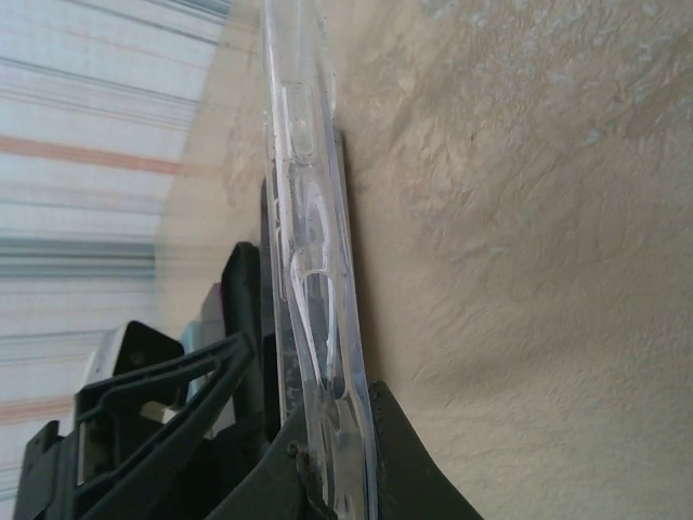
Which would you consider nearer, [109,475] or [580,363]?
[580,363]

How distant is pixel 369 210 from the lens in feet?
0.606

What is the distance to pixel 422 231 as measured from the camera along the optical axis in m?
0.155

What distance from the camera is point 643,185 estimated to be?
9.3cm

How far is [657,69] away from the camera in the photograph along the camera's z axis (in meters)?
0.092

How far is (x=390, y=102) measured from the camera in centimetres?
17.4

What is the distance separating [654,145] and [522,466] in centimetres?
8.8

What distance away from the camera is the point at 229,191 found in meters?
0.374

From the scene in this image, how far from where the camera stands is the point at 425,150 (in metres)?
0.155

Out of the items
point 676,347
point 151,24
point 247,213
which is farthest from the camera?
point 151,24

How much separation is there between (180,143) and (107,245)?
330mm

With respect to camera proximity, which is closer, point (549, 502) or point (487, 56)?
point (549, 502)

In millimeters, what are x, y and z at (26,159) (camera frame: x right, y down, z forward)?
(-402, -124, 536)

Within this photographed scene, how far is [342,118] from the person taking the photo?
206 millimetres

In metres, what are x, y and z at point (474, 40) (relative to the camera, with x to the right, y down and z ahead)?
(0.042, -0.070, 0.136)

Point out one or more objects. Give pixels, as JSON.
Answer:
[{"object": "empty clear case", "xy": [303, 163]}]

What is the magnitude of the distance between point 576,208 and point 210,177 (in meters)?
0.388

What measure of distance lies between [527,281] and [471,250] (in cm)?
2.2
